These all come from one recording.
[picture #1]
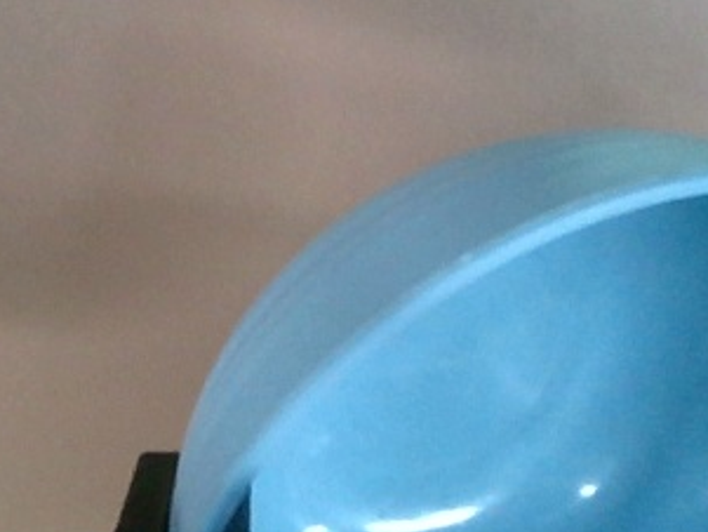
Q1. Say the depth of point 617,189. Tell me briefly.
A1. Looks like 107 millimetres.

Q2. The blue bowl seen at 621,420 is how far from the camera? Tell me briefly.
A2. Around 191 millimetres.

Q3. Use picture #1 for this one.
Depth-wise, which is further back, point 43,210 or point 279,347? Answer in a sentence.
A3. That's point 43,210.

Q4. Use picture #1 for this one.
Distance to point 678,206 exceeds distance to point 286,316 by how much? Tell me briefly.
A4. About 42 millimetres further away.

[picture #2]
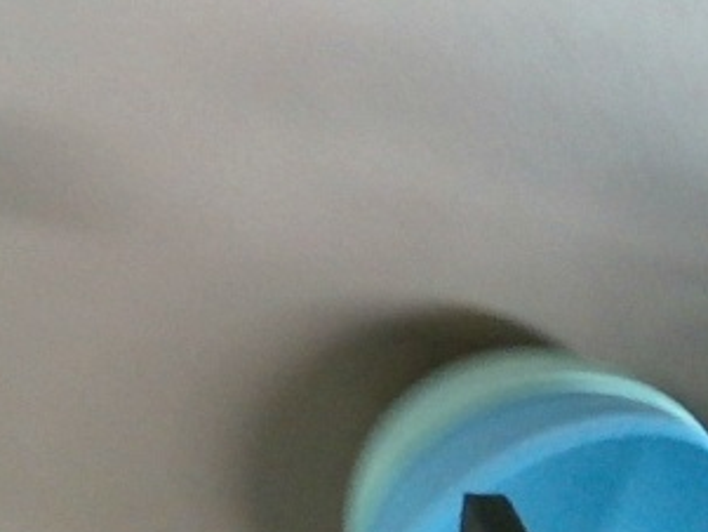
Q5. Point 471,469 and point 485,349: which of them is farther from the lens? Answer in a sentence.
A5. Point 485,349 lies farther out.

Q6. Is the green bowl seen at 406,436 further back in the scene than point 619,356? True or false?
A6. False

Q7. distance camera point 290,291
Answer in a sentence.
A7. It's roughly 324 millimetres from the lens.

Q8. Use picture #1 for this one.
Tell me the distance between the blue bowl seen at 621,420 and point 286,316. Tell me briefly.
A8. About 94 millimetres.

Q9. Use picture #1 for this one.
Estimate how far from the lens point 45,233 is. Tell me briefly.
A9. 300 millimetres, roughly.

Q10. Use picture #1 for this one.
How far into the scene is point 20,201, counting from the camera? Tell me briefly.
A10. Estimated at 292 millimetres.

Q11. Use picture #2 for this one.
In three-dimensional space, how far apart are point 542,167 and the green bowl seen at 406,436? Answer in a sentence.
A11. My estimate is 104 millimetres.

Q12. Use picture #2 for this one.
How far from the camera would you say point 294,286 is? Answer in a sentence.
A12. I'd estimate 324 millimetres.

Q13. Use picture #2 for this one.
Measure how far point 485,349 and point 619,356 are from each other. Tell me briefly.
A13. Somewhere around 54 millimetres.

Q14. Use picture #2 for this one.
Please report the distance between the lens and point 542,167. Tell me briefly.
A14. Close to 325 millimetres.

